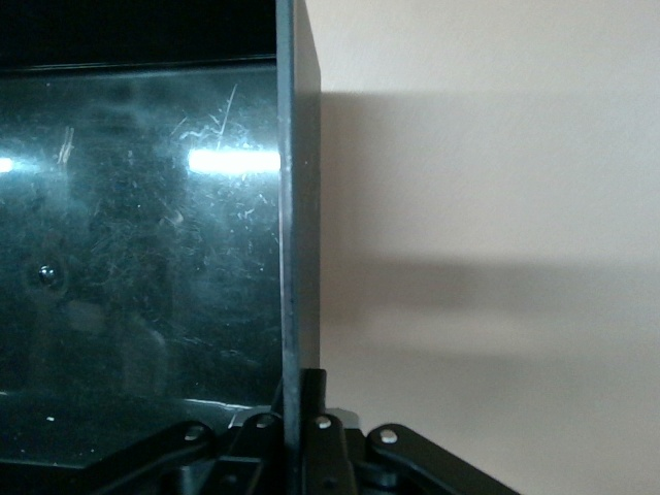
> Judge whether the spot at (344, 178) lies more than 6 in away from the camera.
yes
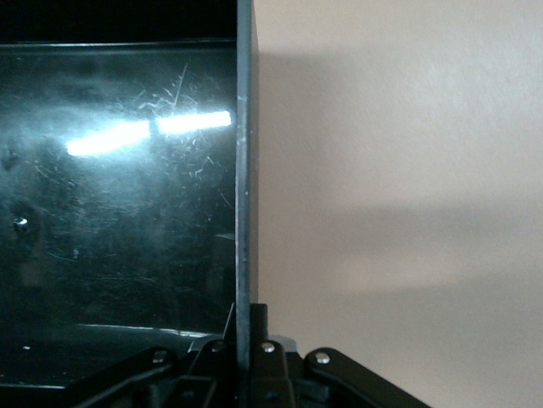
> Judge whether the spot at (295, 195) lies more than 7 in away from the camera.
yes
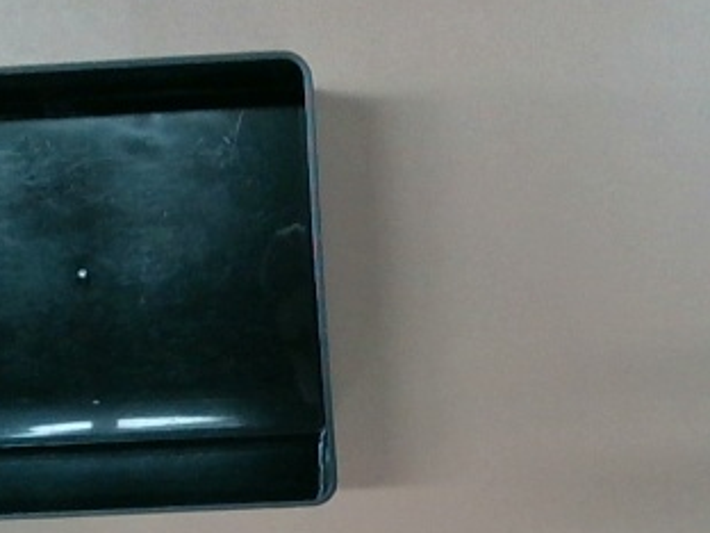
> Judge whether the spot at (654, 415) lies more than 10 in away from the camera.
yes
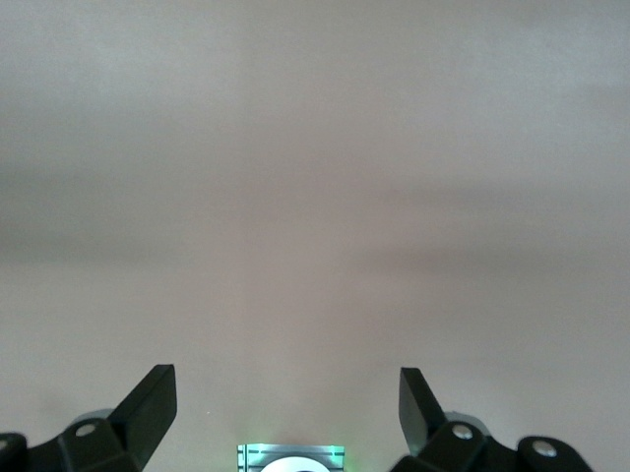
> Judge whether the spot at (158, 265) lies more than 9 in away from the camera.
yes
